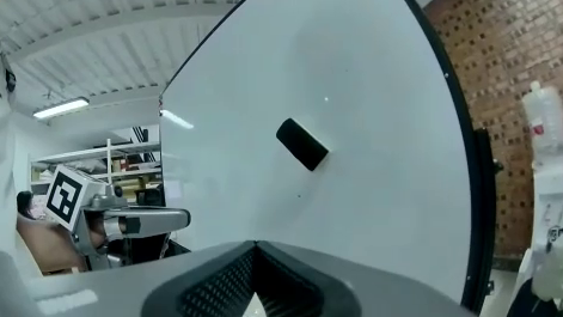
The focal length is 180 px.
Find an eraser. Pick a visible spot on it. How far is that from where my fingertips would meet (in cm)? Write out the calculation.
Where the fingertips would meet: pixel (248, 235), depth ~ 10.7 cm
Eraser: pixel (301, 142), depth ~ 38.4 cm
Forward = object depth - fingertip depth = 38.4 - 10.7 = 27.7 cm
Right of the fingertips ~ 9.9 cm
Down from the fingertips ~ -7.0 cm
Straight-line distance = sqrt(forward**2 + right**2 + down**2) = sqrt(27.7**2 + 9.9**2 + (-7.0)**2) = 30.2 cm
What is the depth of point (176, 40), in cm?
192.4
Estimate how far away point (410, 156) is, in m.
0.251
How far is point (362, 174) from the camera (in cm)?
30.3
